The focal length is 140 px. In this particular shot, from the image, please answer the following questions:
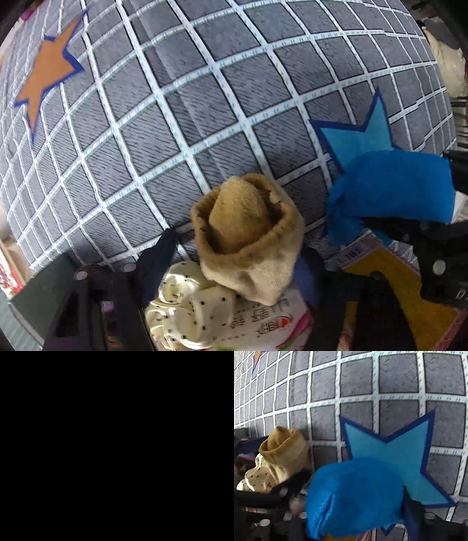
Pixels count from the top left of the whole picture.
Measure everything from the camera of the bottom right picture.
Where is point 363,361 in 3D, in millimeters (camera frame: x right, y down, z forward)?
(9, -78, 113)

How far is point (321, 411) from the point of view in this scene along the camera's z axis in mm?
144

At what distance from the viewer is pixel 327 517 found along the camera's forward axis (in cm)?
7.5

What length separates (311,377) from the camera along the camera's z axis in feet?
0.472

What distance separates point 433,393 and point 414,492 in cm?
8.8

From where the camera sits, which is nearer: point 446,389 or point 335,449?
point 446,389

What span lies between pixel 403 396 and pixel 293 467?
0.126 meters

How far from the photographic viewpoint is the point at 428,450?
101 mm

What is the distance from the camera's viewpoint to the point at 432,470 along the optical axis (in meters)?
0.102

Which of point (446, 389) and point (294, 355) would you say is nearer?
point (446, 389)

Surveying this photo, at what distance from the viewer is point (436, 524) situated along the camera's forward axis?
6.3cm

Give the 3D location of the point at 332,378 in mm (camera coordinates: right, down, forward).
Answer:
(-20, -69, 131)

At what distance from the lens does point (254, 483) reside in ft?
0.497

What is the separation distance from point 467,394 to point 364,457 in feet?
0.350

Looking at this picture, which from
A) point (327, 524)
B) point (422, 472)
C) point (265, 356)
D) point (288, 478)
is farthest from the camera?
point (265, 356)

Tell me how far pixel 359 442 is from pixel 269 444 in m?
0.100

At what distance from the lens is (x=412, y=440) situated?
0.107 metres

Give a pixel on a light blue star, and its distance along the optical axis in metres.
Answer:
(393, 452), 0.116 metres
